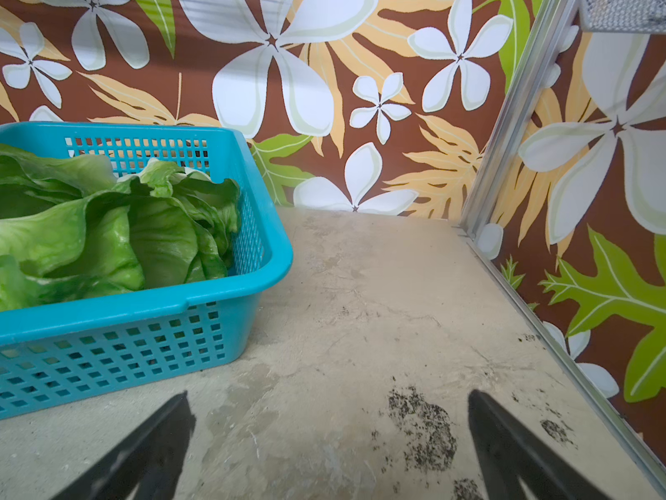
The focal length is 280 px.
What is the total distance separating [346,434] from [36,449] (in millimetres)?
194

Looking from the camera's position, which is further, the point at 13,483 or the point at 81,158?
the point at 81,158

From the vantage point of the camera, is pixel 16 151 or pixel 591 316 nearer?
pixel 16 151

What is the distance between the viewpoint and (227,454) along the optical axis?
17.9 centimetres

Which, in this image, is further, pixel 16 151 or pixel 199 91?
pixel 199 91

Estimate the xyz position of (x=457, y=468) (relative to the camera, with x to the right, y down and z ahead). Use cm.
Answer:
(8.4, 13.7, 19.0)

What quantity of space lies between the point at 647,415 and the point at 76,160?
1.982 feet

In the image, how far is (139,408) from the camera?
19.5 centimetres

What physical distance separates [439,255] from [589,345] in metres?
0.190

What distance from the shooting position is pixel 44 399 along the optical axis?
0.579 ft

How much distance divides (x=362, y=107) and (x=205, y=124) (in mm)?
251

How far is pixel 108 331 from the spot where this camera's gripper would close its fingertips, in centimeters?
13.2

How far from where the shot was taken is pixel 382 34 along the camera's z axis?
395 millimetres

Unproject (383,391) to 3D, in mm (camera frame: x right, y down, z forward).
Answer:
(40, 106, 226)

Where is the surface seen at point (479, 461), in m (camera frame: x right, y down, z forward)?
(0.047, 0.064, 0.091)

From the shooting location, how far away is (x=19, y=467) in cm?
16.1

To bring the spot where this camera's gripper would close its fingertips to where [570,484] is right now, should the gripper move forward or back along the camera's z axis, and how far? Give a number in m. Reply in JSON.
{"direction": "back", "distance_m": 0.034}

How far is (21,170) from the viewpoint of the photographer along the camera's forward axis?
213 millimetres

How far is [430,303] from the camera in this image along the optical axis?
32.1cm

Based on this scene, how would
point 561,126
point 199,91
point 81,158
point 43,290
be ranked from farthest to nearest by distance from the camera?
point 199,91, point 561,126, point 81,158, point 43,290

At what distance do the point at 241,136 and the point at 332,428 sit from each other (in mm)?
340

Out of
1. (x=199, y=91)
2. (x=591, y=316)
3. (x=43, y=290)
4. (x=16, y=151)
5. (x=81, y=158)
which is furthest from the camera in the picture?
(x=199, y=91)

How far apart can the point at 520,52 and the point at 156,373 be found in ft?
1.891

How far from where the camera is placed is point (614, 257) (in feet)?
1.008

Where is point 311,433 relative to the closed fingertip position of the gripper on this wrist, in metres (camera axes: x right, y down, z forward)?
(-0.014, 0.069, 0.099)

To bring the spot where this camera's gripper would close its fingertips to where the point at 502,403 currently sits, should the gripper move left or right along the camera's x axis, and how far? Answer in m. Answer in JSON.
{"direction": "right", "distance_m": 0.140}

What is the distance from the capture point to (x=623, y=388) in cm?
29.4
